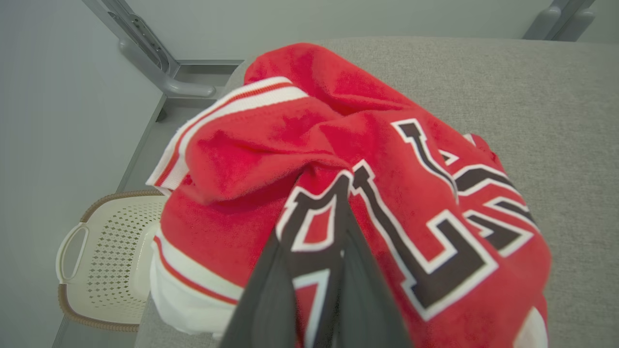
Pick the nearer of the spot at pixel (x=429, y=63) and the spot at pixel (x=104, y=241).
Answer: The spot at pixel (x=429, y=63).
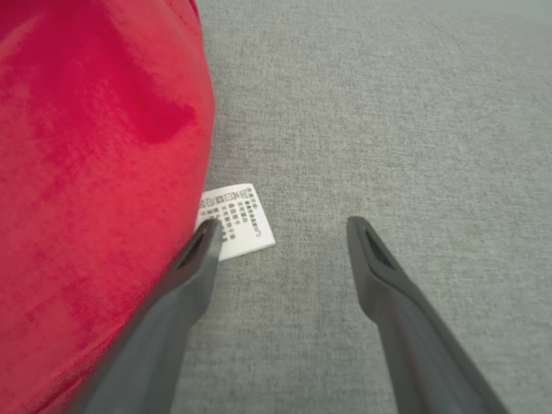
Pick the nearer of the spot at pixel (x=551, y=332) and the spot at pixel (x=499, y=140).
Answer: The spot at pixel (x=551, y=332).
